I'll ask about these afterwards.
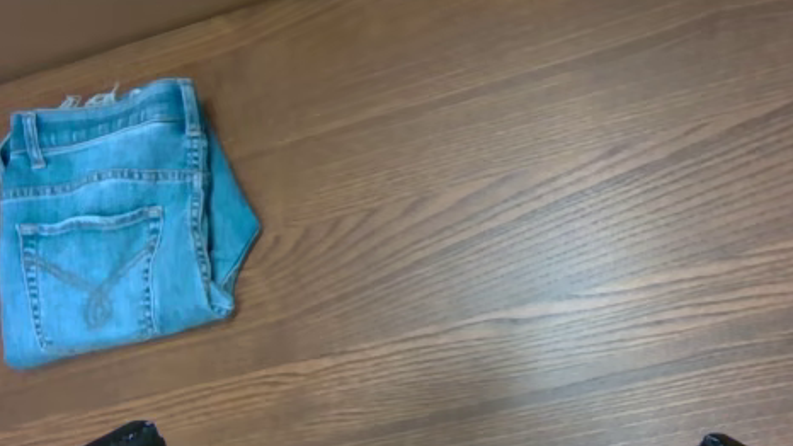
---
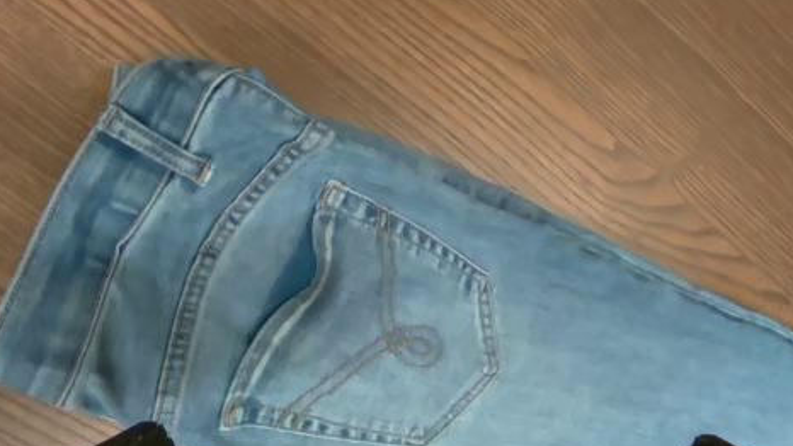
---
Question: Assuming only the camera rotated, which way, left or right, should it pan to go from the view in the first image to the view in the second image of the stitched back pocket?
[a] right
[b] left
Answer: b

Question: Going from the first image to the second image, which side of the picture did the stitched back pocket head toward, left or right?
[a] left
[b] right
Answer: b

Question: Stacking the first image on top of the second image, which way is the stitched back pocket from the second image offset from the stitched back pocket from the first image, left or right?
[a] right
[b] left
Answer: a

